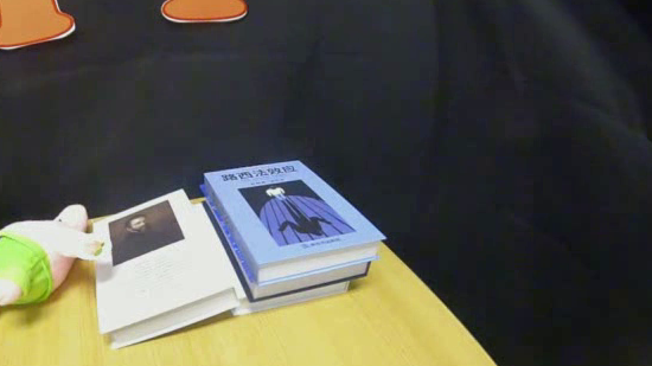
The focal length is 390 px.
Looking through the camera, pixel [296, 65] is about 79 cm away.
Going straight from the open book at [160, 278] to pixel [215, 104] covers 45 cm.
Of the open book at [160, 278] and pixel [215, 104], the one with the larger depth is pixel [215, 104].
From the viewpoint of this photo, pixel [168, 166] is 74 cm away.
Seen from the camera, pixel [317, 101] lies at a depth of 84 cm.
